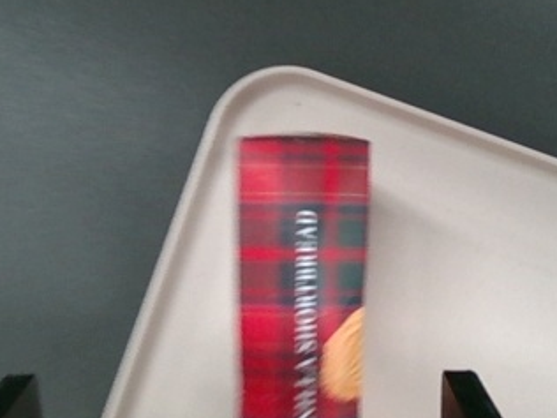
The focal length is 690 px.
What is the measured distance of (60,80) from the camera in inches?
11.67

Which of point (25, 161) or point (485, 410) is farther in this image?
point (25, 161)

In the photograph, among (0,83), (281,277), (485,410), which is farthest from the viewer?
(0,83)

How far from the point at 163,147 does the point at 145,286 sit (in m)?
0.061

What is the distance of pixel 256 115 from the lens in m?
0.299

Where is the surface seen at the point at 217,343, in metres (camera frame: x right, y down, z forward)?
(-0.026, 0.057, 0.299)

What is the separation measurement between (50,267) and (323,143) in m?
0.155

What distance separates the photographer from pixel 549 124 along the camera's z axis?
0.309 m

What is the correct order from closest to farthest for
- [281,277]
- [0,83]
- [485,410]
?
[485,410] < [281,277] < [0,83]

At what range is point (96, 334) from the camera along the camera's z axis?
0.298 metres

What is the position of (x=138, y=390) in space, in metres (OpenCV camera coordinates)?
(-0.059, 0.076, 0.296)

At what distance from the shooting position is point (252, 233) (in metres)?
0.198

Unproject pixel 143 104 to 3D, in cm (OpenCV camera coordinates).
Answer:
(-5.9, -4.6, 29.9)

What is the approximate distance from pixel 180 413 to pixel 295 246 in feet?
0.447

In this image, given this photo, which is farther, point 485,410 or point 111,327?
point 111,327

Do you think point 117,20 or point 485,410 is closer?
point 485,410

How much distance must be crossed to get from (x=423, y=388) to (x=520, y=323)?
5.2cm

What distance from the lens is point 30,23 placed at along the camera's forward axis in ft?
0.970

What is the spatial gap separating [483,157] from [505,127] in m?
0.018

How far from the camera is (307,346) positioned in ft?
0.639

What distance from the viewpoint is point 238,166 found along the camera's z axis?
8.05 inches

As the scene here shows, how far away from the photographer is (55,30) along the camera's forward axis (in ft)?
0.972

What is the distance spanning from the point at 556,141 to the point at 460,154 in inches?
1.81
